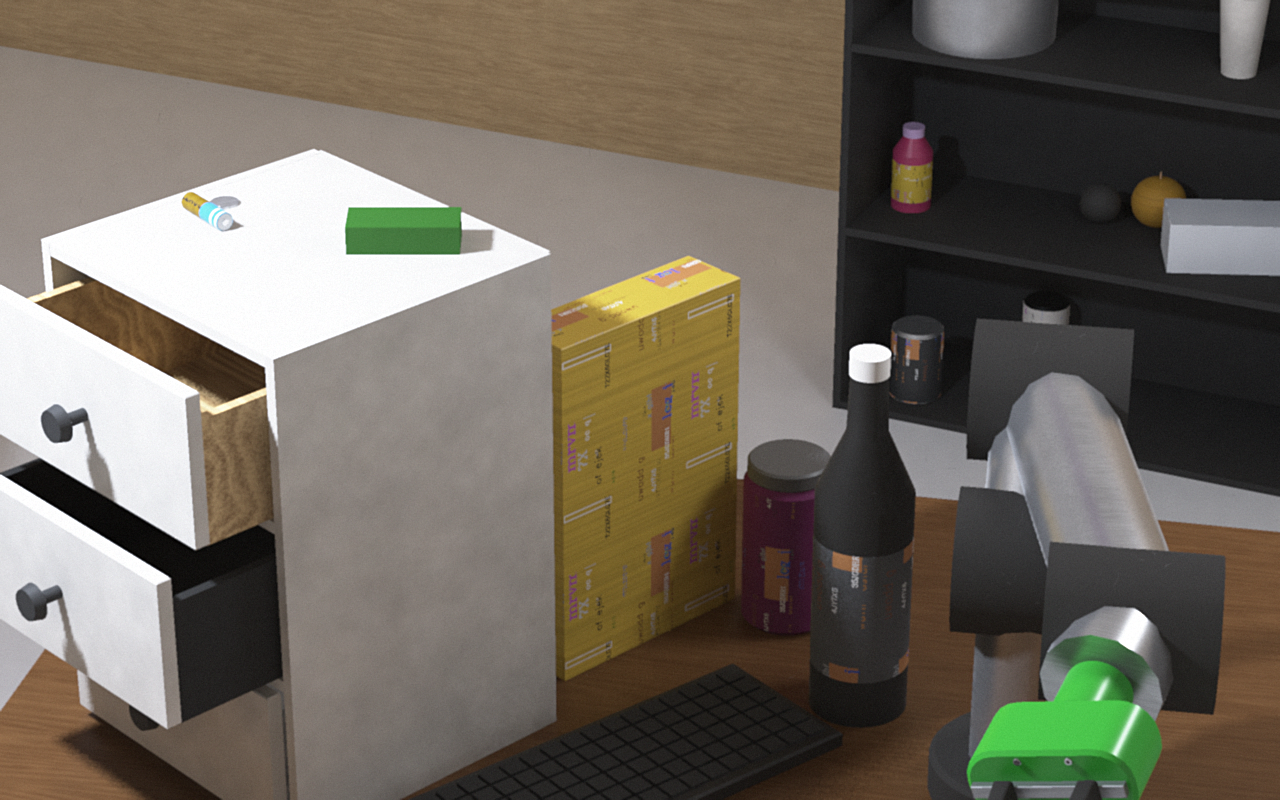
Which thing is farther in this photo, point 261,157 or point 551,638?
point 261,157

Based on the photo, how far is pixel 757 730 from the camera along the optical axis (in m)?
2.411

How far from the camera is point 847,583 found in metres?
2.392

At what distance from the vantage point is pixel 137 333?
2359 millimetres

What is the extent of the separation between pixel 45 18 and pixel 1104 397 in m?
3.849

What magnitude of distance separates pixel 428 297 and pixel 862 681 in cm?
47.8

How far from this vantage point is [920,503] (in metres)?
2.767

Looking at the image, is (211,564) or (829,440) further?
(829,440)

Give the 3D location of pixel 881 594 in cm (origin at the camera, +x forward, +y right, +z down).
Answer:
(239.5, 18.1, 14.6)

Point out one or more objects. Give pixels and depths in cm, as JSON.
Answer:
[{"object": "coin", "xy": [226, 201], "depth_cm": 235.7}, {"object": "jar", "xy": [779, 534], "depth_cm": 252.1}]

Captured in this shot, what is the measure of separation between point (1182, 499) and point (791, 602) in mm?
1870

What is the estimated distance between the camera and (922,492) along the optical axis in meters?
4.331

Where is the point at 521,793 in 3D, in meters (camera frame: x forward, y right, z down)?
(2.335, -0.087, 0.288)

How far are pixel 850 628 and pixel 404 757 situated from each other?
350mm

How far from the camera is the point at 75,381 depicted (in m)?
2.198

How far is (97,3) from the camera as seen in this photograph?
5.736 m

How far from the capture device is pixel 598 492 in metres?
2.458

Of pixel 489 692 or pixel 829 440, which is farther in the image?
pixel 829 440
